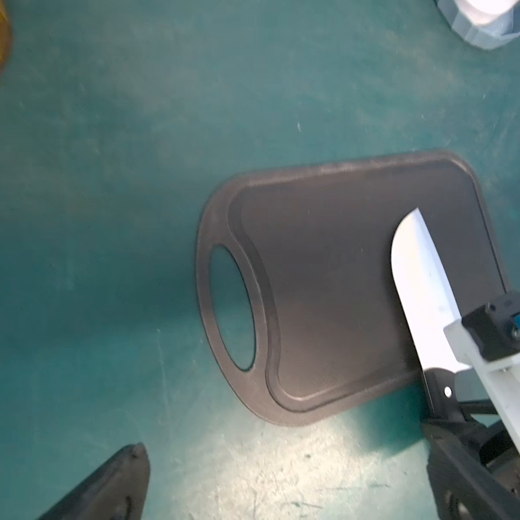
Tell me the distance from the viewpoint to the black cutting board seen at (305, 224). A rough figure will do. Use a full sentence.

The distance from the camera to the black cutting board seen at (305, 224) comes out to 26 cm.

